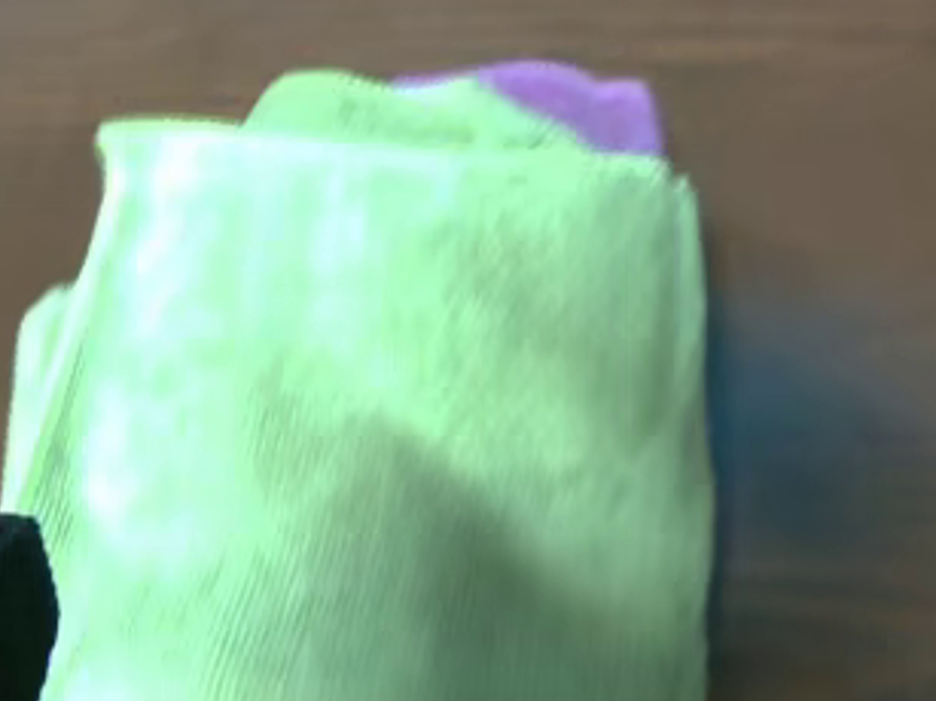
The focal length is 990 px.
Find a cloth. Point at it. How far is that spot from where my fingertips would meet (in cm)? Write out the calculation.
Where the fingertips would meet: pixel (476, 557), depth ≈ 9.5 cm
Cloth: pixel (361, 452), depth ≈ 21.2 cm
Ahead = object depth - fingertip depth = 21.2 - 9.5 = 11.7 cm
Right of the fingertips ≈ -2.6 cm
Down from the fingertips ≈ 1.9 cm
Distance = √(ahead² + right² + down²) = √(11.7² + (-2.6)² + 1.9²) = 12.1 cm
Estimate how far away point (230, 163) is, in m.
0.233
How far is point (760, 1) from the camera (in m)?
0.348
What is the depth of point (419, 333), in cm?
21.6
